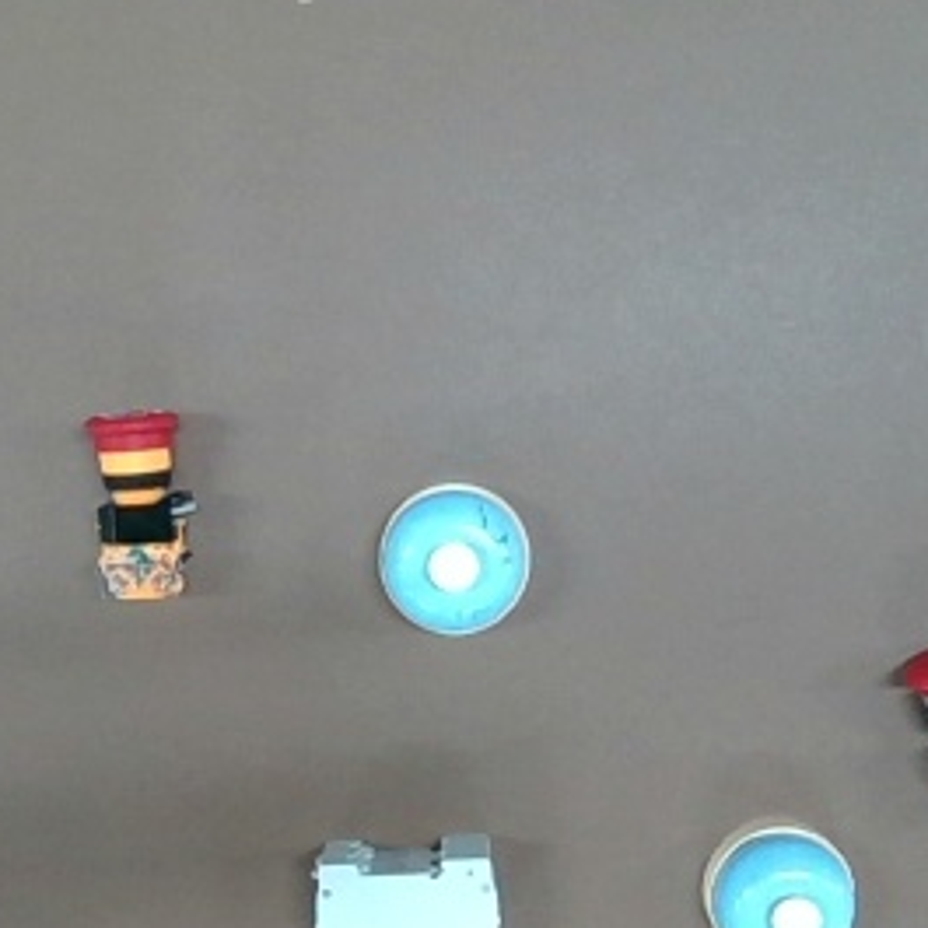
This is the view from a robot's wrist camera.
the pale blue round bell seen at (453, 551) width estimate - 6.0 cm
